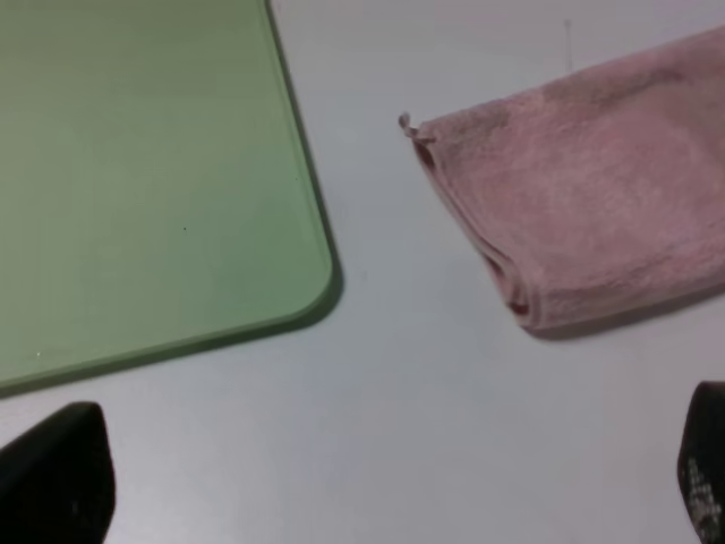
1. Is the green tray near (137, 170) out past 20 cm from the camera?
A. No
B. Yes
B
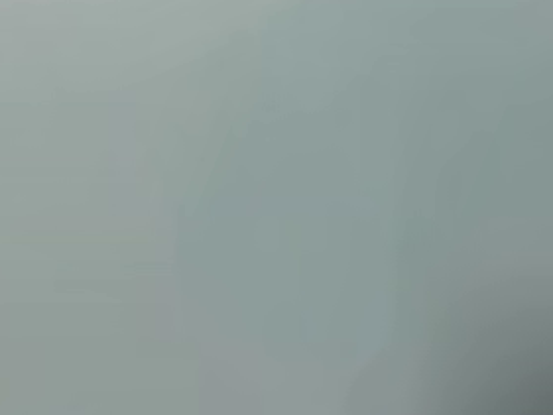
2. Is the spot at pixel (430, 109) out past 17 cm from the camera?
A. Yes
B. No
A
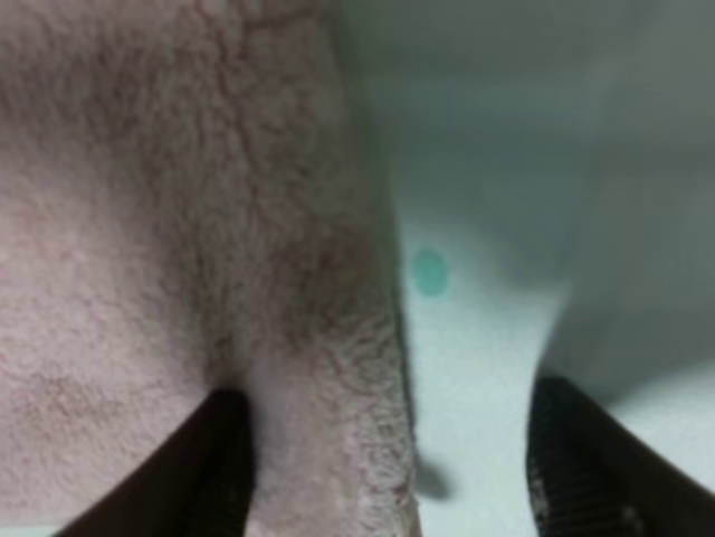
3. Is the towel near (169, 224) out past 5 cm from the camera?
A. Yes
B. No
A
